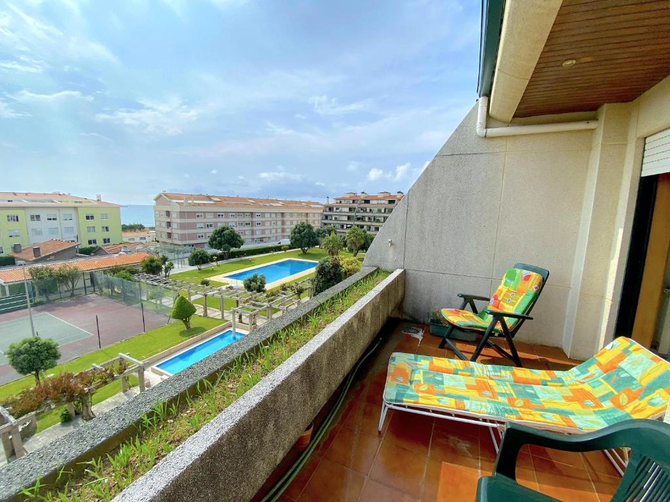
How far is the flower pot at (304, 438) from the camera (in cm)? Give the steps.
Edge pixels: (312, 424), (297, 450)
Physical span ≈ 20.7 cm
Apparent span = √((312 - 297)² + (450 - 424)²) = 30 px
Focal length ≈ 280 px
Distance from the camera = focal length × physical span / apparent span = 280 × 20.7 / 30 = 193.2 cm
